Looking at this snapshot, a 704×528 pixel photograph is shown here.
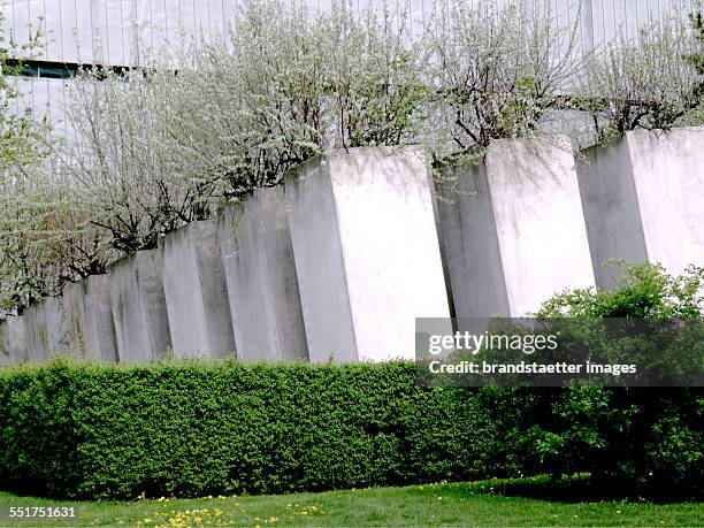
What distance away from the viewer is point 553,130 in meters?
16.6

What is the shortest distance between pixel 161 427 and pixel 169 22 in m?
14.5

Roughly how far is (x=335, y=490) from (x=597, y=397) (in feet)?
11.6

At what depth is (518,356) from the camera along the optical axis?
35.7ft

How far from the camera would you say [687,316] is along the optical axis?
1048cm

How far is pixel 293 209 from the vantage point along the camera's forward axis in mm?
15312

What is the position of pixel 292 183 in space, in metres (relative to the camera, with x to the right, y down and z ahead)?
(-0.82, -1.11, 15.23)

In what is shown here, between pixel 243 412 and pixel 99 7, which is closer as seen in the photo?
pixel 243 412

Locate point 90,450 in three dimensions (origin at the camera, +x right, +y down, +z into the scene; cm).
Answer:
(-285, 203, 1198)

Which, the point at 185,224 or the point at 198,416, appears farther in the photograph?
the point at 185,224

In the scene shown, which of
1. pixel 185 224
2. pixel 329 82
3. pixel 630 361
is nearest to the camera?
pixel 630 361

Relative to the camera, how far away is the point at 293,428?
41.3 feet

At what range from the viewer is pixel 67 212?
21.5m

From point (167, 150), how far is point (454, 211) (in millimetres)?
4543

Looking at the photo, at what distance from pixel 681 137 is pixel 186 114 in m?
7.55

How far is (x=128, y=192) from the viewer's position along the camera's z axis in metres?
19.0

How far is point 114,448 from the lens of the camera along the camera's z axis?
474 inches

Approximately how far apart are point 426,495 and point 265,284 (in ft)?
19.1

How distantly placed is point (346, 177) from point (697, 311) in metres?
5.39

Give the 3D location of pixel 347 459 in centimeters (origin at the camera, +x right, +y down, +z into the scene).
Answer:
(-5, 225, 1269)

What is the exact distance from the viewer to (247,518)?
1008cm

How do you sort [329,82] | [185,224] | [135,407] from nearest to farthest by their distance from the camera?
[135,407] → [329,82] → [185,224]
